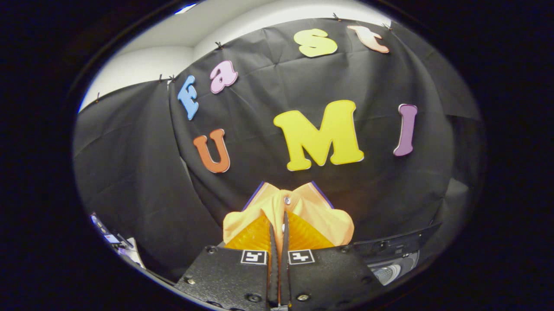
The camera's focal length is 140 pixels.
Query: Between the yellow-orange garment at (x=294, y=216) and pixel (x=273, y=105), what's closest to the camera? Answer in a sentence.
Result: The yellow-orange garment at (x=294, y=216) is closer.
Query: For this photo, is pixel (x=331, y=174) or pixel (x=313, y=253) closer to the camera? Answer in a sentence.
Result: Pixel (x=313, y=253) is closer.
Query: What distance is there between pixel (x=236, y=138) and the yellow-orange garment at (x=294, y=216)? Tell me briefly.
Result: 64.1 centimeters or so.
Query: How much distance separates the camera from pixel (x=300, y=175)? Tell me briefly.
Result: Depth: 66.4 centimeters.
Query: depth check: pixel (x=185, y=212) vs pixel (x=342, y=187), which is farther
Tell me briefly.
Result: Pixel (x=185, y=212), I'd say.
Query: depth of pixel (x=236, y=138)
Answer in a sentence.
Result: It's about 69.2 centimeters away.
